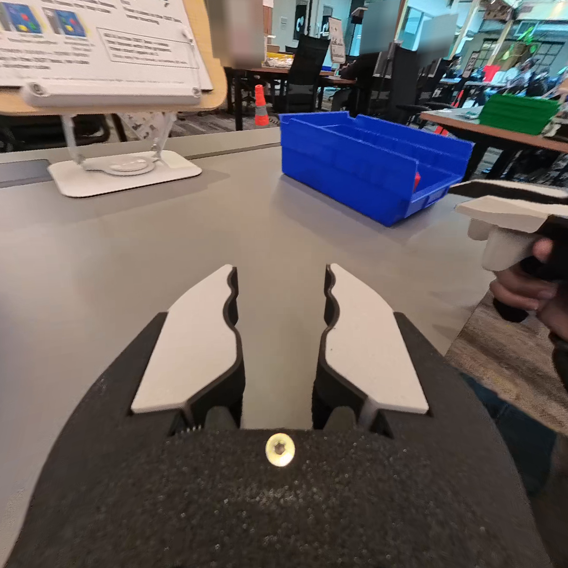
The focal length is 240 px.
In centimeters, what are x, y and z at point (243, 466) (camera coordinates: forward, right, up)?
(4.6, -0.8, -3.6)

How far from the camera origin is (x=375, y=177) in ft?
1.159

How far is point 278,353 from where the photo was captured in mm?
205

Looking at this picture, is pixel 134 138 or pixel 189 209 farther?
pixel 134 138

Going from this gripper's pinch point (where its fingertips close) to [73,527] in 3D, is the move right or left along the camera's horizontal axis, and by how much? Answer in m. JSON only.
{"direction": "left", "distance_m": 0.034}

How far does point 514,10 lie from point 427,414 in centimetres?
870.4

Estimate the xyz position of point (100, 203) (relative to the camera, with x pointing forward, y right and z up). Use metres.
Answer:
(0.357, -0.275, 0.121)

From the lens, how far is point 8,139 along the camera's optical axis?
1202 millimetres

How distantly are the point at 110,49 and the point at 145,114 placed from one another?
217.7 cm

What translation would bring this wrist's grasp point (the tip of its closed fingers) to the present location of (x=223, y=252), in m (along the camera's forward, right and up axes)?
(0.155, -0.075, 0.029)

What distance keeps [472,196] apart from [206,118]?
4.754m

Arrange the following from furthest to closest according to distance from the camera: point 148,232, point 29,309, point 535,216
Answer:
point 148,232 > point 29,309 > point 535,216

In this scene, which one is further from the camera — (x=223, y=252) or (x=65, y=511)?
(x=223, y=252)

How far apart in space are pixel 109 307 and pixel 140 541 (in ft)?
0.765

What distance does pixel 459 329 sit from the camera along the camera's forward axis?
24.3 cm

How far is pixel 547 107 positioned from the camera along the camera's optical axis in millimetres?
1087

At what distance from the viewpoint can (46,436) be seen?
14.9 centimetres

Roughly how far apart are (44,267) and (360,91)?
3.879 m

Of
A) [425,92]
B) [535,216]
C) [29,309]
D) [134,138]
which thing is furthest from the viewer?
[425,92]

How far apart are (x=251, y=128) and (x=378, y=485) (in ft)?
14.429

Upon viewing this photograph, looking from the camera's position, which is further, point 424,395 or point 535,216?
point 535,216

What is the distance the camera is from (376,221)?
1.289ft

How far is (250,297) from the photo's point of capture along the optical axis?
0.815 feet

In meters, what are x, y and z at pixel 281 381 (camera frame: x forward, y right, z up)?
(0.188, -0.002, -0.077)

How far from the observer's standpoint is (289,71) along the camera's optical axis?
7.891 ft

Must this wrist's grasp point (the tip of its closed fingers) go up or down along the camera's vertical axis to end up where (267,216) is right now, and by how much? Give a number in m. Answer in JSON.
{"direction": "up", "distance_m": 0.096}

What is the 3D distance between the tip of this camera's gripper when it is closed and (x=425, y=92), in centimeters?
495.4
